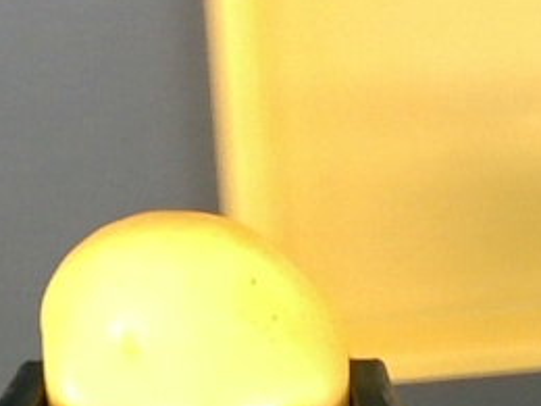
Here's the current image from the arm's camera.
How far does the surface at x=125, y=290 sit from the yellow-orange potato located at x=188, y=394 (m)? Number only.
0.022
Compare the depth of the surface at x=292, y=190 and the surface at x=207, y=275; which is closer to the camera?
surface at x=207, y=275
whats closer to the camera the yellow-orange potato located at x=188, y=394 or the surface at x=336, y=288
yellow-orange potato located at x=188, y=394
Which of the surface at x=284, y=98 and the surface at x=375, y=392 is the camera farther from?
surface at x=284, y=98
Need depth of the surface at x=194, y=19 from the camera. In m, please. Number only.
0.406
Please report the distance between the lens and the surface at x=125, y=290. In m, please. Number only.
0.146
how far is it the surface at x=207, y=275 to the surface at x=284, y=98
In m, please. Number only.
0.280
